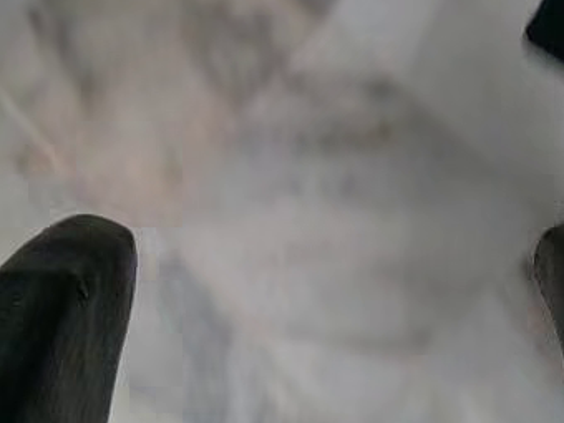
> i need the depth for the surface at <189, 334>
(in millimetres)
696 millimetres
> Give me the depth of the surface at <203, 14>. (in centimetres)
83.2 centimetres
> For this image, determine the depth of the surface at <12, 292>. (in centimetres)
7.1 centimetres
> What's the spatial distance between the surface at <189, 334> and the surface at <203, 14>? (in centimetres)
39.5 centimetres
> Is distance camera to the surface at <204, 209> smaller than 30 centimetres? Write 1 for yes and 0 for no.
0
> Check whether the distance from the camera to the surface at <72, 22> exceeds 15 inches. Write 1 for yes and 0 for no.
1
